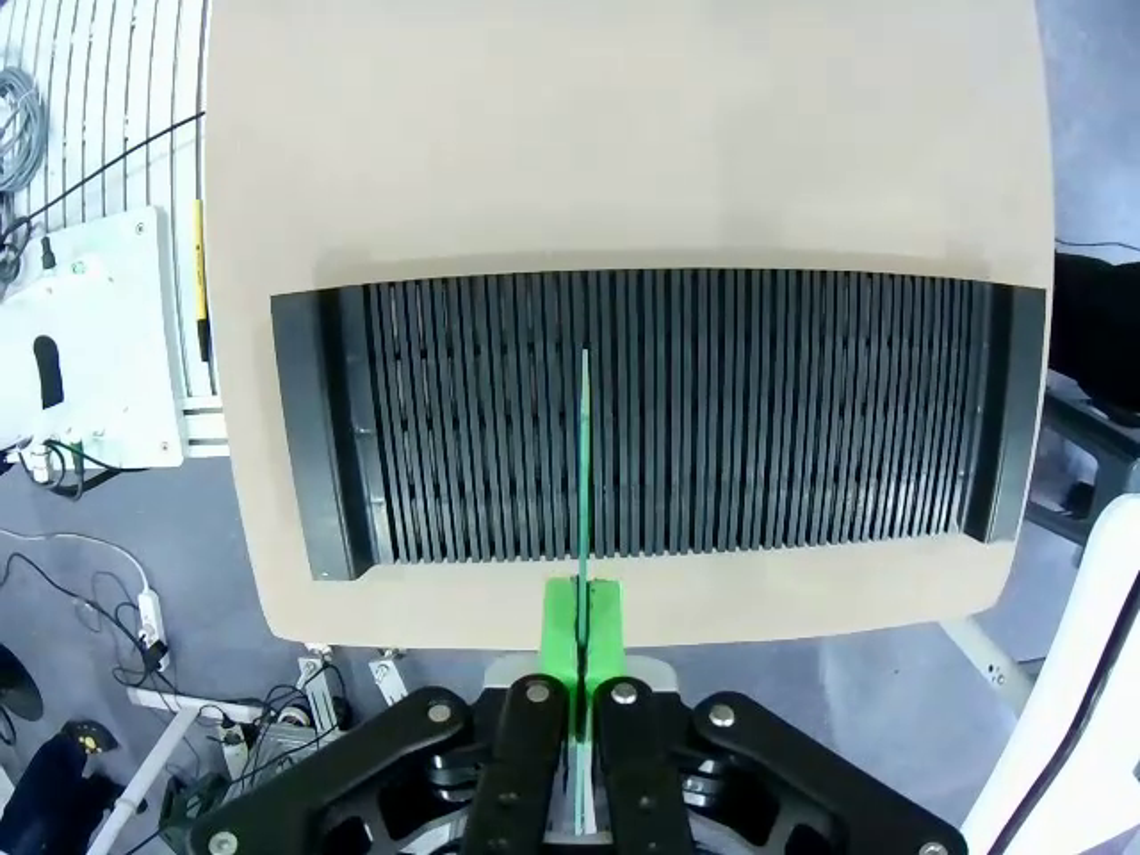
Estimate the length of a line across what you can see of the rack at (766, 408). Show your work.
Physical size ≈ 17.7 cm
Edge pixels: (653, 270), (670, 554)
Size in the image = √((670 - 653)² + (554 - 270)²) = 285 px
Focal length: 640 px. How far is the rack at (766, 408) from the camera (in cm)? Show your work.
Distance = focal length · physical size / size in the image = 640 · 17.7 / 285 = 39.7 cm
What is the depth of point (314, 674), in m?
1.408
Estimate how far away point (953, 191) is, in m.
0.354
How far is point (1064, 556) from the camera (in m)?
1.408
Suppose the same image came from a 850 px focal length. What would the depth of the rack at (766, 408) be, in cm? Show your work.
Distance = focal length · physical size / size in the image = 850 · 17.7 / 285 = 52.8 cm
